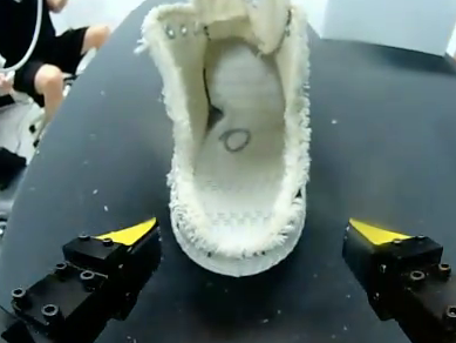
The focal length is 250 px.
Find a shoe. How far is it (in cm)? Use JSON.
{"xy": [229, 51], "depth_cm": 18.8}
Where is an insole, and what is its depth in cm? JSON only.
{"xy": [239, 159], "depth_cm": 16.7}
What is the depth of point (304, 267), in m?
0.126
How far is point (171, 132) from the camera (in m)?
0.198
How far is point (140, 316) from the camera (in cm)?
9.9
